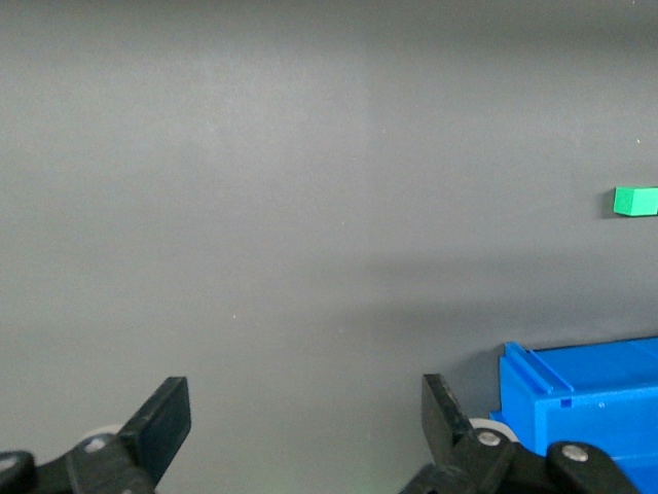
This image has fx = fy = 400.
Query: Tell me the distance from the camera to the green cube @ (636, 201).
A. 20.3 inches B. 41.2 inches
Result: A
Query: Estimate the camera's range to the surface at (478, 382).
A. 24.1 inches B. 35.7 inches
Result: A
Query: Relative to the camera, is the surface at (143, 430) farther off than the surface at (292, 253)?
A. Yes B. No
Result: B
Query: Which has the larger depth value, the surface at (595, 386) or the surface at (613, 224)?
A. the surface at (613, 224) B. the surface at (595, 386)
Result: A
